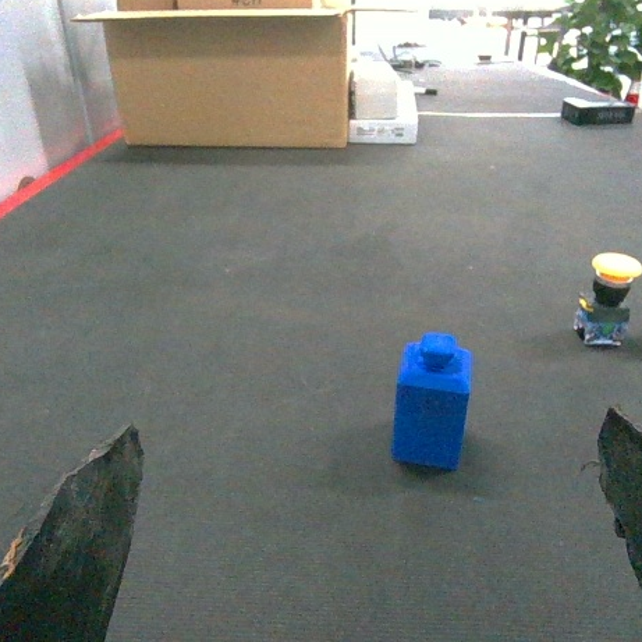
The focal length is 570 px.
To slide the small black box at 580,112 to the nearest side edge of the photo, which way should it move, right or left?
right

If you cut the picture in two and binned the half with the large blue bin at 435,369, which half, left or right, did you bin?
right

